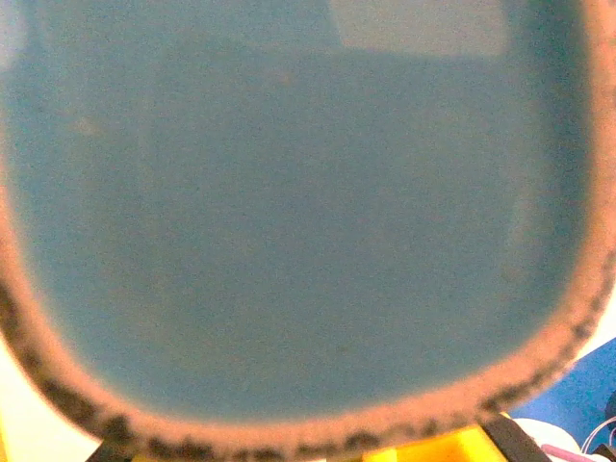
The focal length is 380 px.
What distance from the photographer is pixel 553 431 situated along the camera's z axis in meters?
0.52

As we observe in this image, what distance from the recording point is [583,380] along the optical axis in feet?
1.60

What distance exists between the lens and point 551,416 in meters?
0.52
